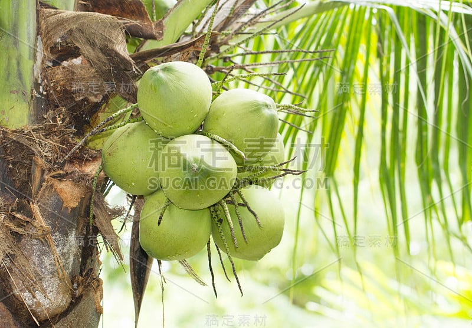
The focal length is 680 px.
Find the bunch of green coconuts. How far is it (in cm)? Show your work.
Pixel: (199, 166)
Edges: (159, 65), (240, 258)
Size in pixels = sqrt((240 - 159)^2 + (258 - 65)^2) = 209 px
Real size ≈ 47.0 cm
Distance from the camera = focal length * real size / size in pixels = 680 * 47.0 / 209 = 152.9 cm
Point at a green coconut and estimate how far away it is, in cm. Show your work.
Pixel: (196, 171)
Edges: (159, 164), (235, 179)
Size in pixels = sqrt((235 - 159)^2 + (179 - 164)^2) = 77 px
Real size ≈ 16.6 cm
Distance from the camera = focal length * real size / size in pixels = 680 * 16.6 / 77 = 146.6 cm
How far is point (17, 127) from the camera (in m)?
1.53
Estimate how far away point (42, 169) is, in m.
1.55
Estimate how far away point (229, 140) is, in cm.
150.8
